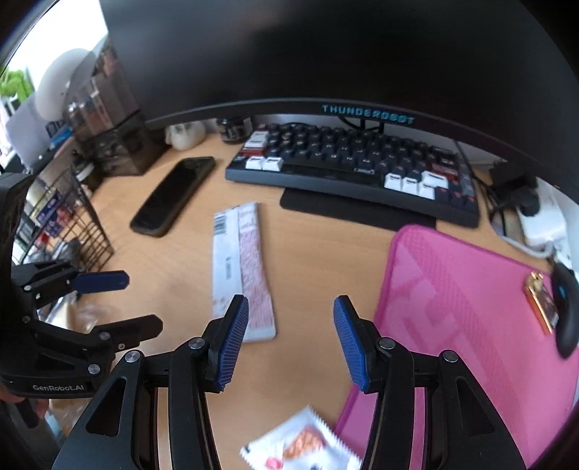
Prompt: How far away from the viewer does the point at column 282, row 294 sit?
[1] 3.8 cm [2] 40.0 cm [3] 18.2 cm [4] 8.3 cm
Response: [3] 18.2 cm

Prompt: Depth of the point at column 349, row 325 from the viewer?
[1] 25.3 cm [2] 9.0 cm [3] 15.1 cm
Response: [2] 9.0 cm

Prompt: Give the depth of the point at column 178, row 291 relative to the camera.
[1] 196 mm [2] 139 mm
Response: [1] 196 mm

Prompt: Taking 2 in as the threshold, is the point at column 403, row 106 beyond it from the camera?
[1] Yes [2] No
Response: [1] Yes

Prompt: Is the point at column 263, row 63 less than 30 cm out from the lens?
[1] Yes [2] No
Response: [1] Yes

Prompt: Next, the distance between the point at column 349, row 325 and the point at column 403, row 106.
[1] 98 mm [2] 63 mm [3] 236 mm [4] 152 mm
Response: [4] 152 mm

